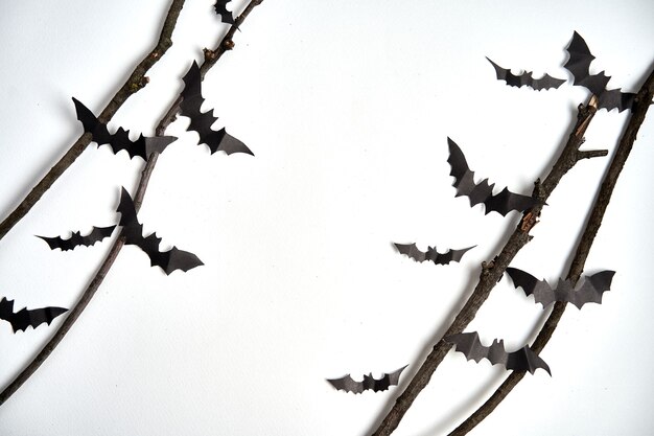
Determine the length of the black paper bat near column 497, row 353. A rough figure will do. Somewhere around 11 centimetres.
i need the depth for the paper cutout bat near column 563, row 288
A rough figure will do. Close to 82 centimetres.
